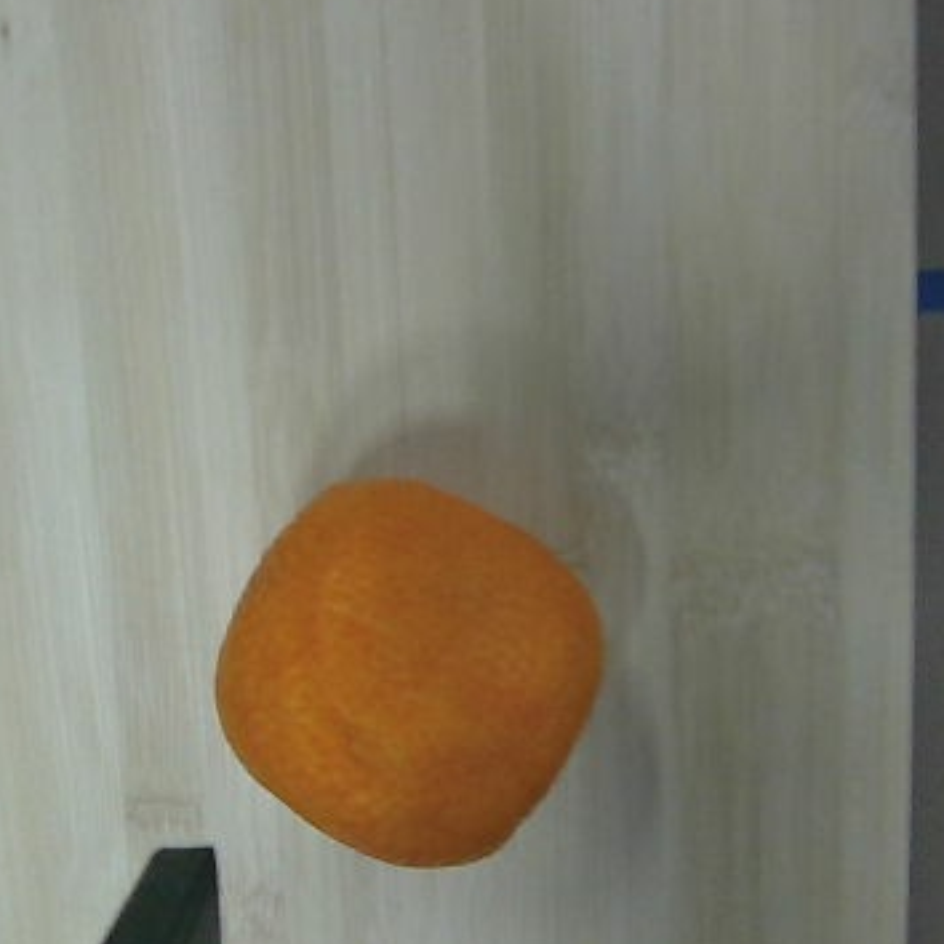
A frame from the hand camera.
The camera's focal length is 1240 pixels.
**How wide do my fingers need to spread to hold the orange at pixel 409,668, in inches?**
3

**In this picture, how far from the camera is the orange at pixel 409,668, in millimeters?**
220

